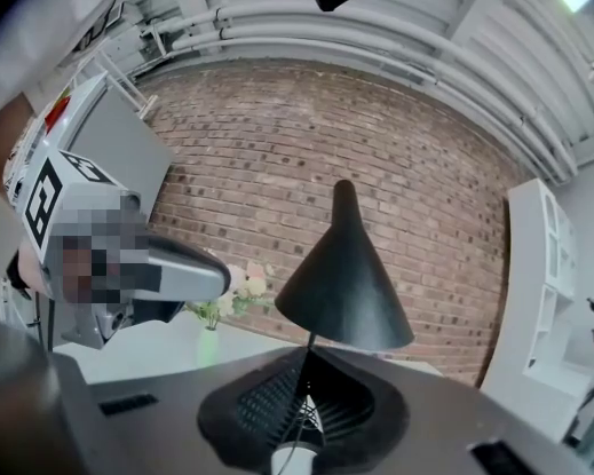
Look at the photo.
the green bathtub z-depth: green bathtub not visible
